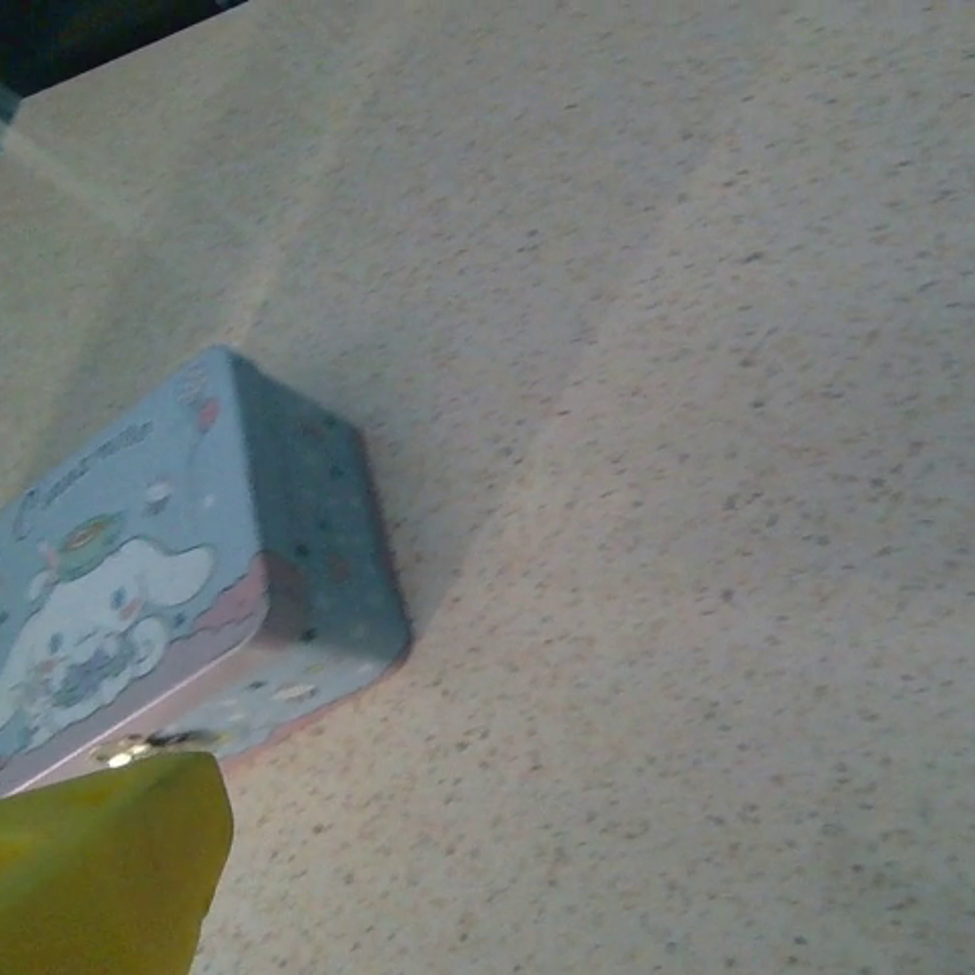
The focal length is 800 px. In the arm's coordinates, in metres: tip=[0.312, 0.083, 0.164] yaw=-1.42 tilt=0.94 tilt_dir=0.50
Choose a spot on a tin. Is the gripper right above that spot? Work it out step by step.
Tin: at (141, 590)
Where the gripper would land: (856, 816)
Offset right in the image ≈ -0.220 m
Offset up in the image ≈ 0.074 m
Image right, in the arm's axes = (cos(yaw), sin(yaw)) = (cos(-1.42), sin(-1.42)) = (0.150, -0.989)
Image up, in the arm's axes = (-sin(yaw), cos(yaw)) = (0.989, 0.150)
Move = offset right × image right + offset up × image up = -0.220 × (0.150, -0.989) + 0.074 × (0.989, 0.150) = (0.040, 0.229) m
New position = tip + move = (0.312, 0.083) + (0.040, 0.229) = (0.352, 0.312) m
Length of the move = √(0.040² + 0.229²) = 0.232 m
Lined up (within 0.02 m)? 0.232 ≥ 0.02, so no
